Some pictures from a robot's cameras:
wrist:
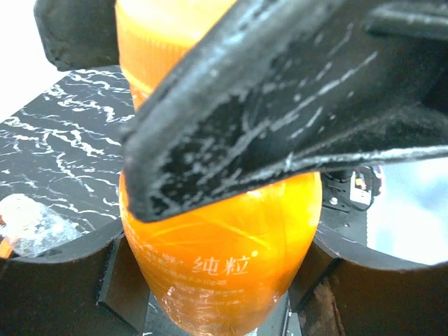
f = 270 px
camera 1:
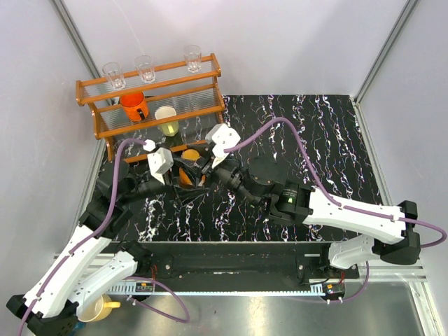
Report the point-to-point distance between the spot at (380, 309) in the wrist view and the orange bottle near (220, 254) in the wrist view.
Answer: roughly 0.036 m
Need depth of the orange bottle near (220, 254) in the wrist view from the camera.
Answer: roughly 0.069 m
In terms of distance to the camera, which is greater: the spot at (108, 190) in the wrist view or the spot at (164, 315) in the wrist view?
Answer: the spot at (108, 190) in the wrist view
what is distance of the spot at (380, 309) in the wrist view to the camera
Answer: roughly 0.055 m
